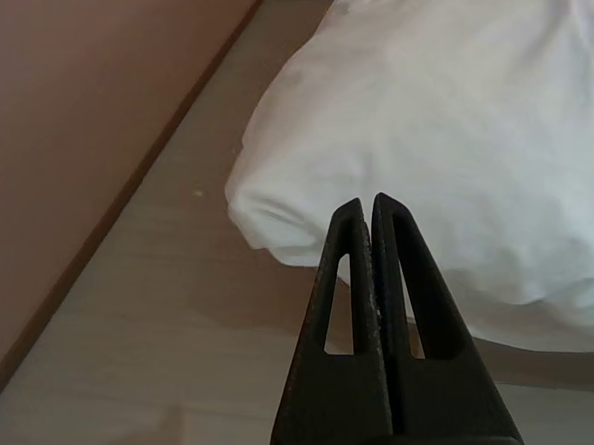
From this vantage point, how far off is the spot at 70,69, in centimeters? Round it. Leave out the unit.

116

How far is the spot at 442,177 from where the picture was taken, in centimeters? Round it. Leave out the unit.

47

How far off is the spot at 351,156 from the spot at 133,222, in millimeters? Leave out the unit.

999

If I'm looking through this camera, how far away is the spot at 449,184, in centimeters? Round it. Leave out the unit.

47

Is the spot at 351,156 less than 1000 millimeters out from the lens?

yep

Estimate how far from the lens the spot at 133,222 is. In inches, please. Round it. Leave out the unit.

53

